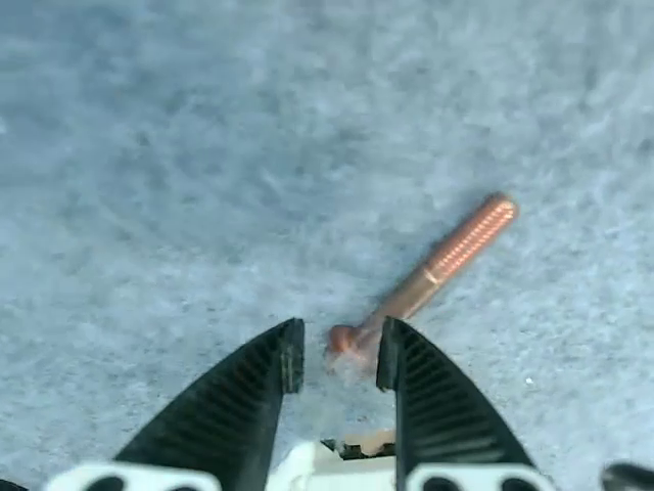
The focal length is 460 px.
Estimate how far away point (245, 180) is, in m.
0.12
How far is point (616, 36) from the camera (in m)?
0.10
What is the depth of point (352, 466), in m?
0.19
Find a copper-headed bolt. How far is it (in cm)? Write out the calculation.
Pixel: (448, 258)
Opposite edges: (348, 354), (497, 193)
Size in pixels = √((497 − 348)² + (354 − 193)²) = 219 px
True size ≈ 6.9 cm
Depth = focal length × true size / size in pixels = 460 × 6.9 / 219 = 14.5 cm
